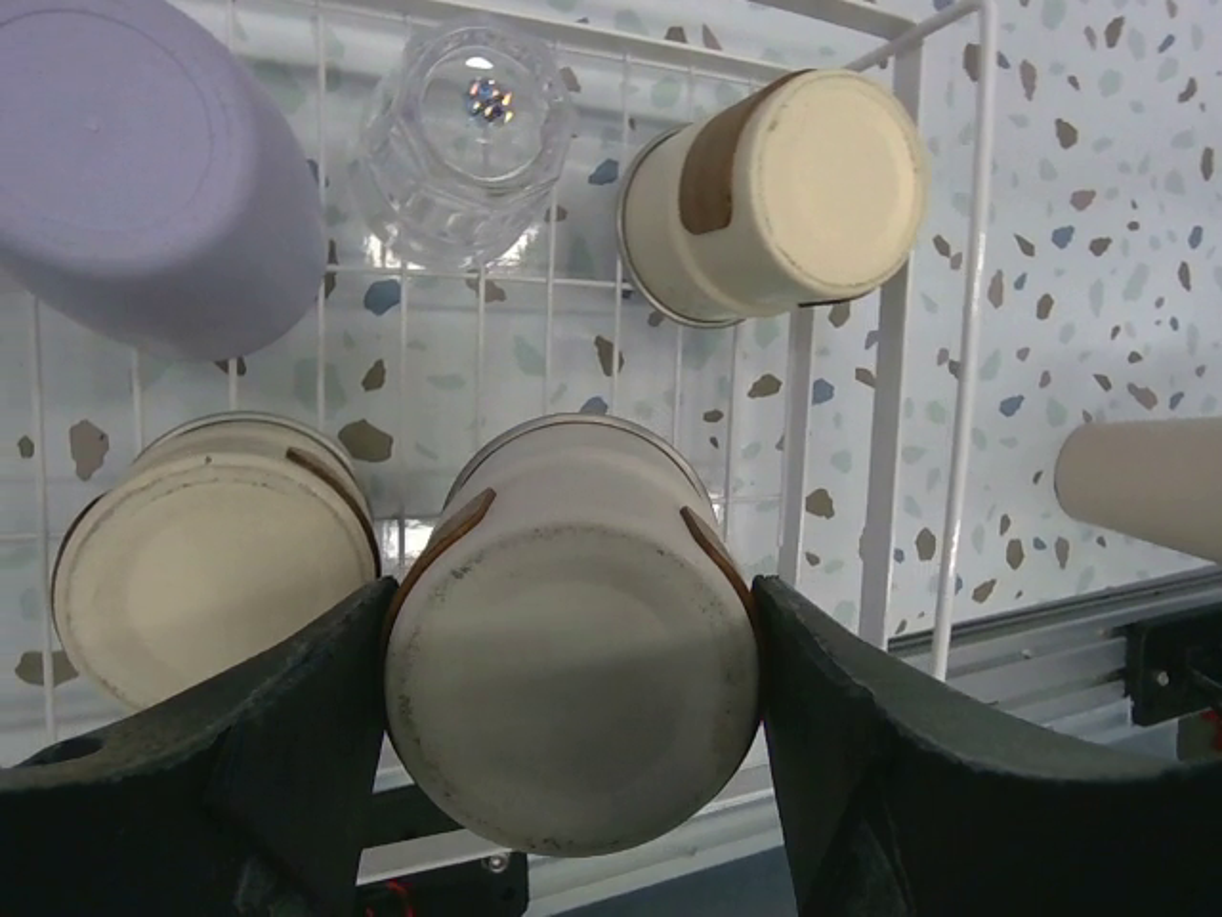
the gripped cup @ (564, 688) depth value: 12.3 cm
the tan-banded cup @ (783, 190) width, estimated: 6.1 cm
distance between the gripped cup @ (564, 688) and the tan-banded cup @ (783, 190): 14.9 cm
